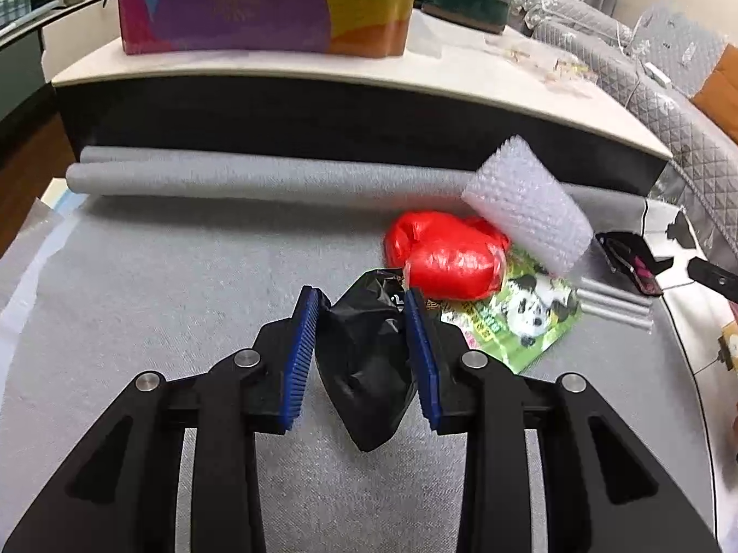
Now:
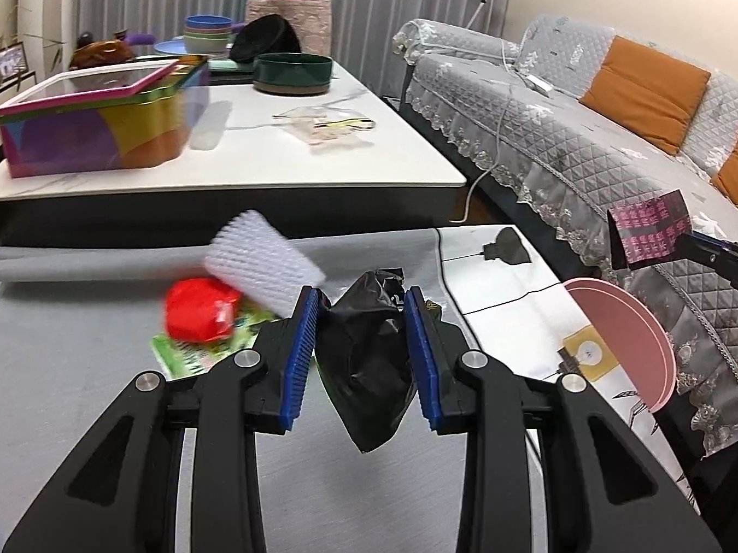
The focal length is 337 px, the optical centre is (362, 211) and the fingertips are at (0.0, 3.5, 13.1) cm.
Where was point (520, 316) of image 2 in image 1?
[693, 300]
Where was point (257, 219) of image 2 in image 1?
[526, 148]
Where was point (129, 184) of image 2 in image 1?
[349, 71]
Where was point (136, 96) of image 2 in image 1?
out of view
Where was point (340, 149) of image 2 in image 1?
[567, 93]
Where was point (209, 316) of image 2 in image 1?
[482, 264]
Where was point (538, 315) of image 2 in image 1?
[705, 301]
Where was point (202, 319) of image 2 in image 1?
[472, 268]
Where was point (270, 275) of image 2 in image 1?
[554, 219]
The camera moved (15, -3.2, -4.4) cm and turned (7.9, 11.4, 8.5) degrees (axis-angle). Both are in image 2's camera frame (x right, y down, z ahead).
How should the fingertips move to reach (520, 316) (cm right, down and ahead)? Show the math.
Match in image 1: (693, 300)
Lens distortion: too large to triangulate
Estimated depth: about 30.7 cm
Right of the camera: about 16.1 cm
Down from the camera: about 10.8 cm
Offset = (right, down, depth) - fingertips = (16.1, 10.8, 30.7) - (0.0, 3.5, 13.1) = (16.1, 7.3, 17.6) cm
Between the fingers? no
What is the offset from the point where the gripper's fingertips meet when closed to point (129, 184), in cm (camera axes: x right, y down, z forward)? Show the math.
Match in image 1: (349, 71)
Lens distortion: too large to triangulate
Estimated depth: about 24.9 cm
Right of the camera: about -21.0 cm
Down from the camera: about -2.4 cm
Offset = (right, down, depth) - fingertips = (-21.0, -2.4, 24.9) - (0.0, 3.5, 13.1) = (-21.0, -5.9, 11.8) cm
Between the fingers? no
